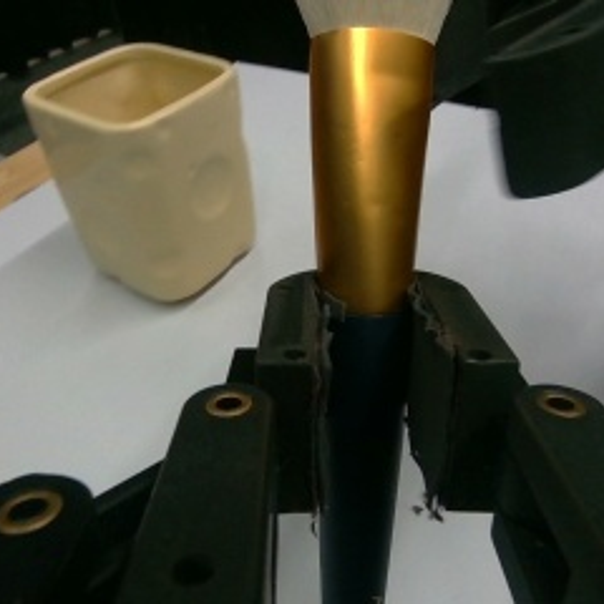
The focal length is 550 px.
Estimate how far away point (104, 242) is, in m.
0.29
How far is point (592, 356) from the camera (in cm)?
27.5
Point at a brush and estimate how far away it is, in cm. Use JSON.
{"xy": [373, 36], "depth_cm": 8.2}
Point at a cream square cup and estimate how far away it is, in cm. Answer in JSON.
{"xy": [149, 147], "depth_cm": 23.9}
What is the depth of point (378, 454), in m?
0.09
